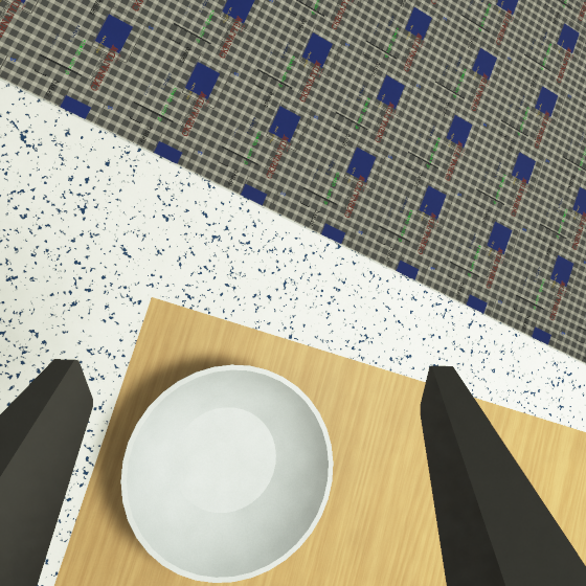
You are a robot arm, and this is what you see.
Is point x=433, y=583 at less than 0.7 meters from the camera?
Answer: yep
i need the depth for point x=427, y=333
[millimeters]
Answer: about 383 millimeters
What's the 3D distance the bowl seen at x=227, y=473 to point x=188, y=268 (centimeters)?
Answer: about 13.5 centimeters
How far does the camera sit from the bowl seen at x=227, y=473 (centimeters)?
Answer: about 33.4 centimeters
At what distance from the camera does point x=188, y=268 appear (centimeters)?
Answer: about 34.1 centimeters
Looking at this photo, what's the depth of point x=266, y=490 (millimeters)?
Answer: about 339 millimeters
